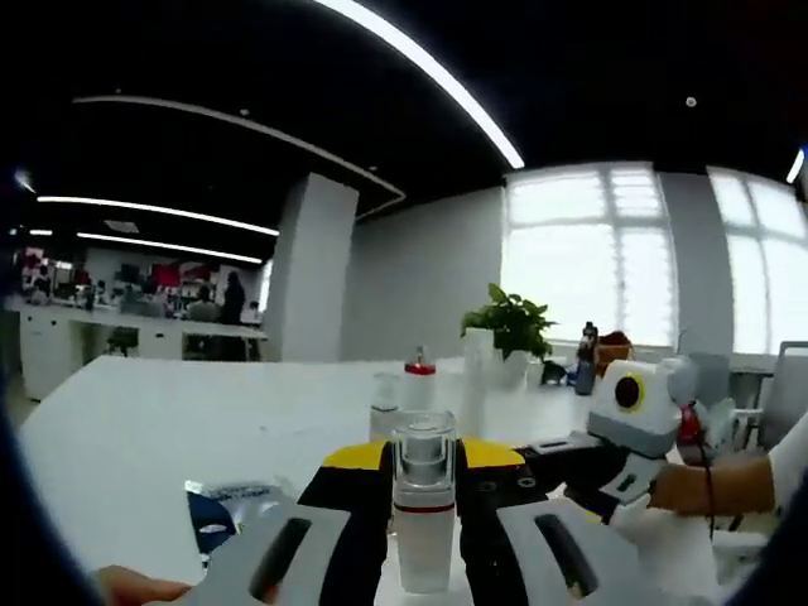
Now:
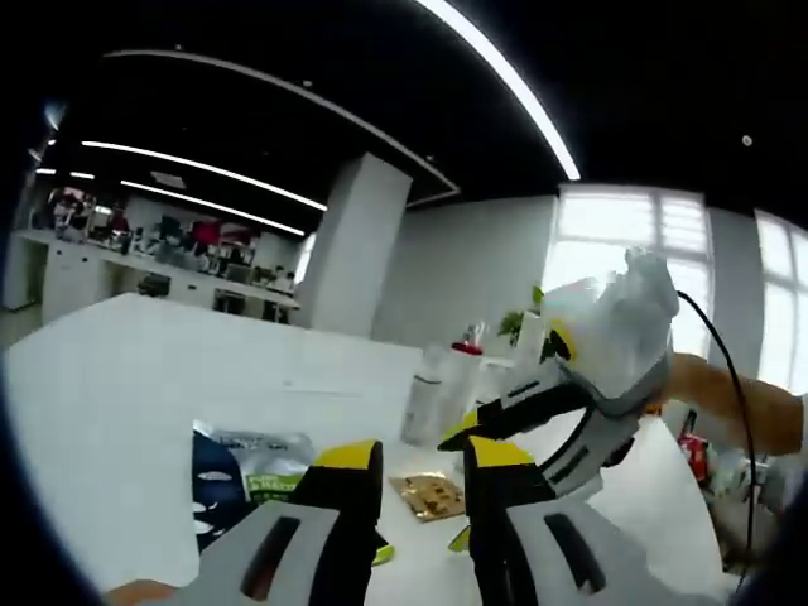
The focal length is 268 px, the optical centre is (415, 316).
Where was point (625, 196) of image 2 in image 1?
[572, 175]
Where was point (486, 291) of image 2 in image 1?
[447, 291]
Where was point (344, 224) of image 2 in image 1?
[297, 246]
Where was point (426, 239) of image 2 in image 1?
[380, 249]
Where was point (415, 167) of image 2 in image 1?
[360, 179]
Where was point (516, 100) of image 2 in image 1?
[452, 99]
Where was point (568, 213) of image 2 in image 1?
[517, 202]
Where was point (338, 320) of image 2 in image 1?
[307, 343]
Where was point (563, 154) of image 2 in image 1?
[505, 145]
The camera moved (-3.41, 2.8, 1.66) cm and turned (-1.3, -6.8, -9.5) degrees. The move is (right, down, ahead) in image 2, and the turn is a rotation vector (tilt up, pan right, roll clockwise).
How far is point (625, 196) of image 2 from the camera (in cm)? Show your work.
In image 1: (572, 175)
Lens distortion: too large to triangulate
Depth by eye: about 186.7 cm
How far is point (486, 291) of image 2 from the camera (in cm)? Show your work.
In image 1: (447, 291)
Lens distortion: small
With the camera's turn undone = (447, 291) rotated by (1.3, 6.8, 9.5) degrees = (484, 293)
Shift in x = 484 - 486 = -2 px, too small to triangulate
Depth by eye: about 287.9 cm
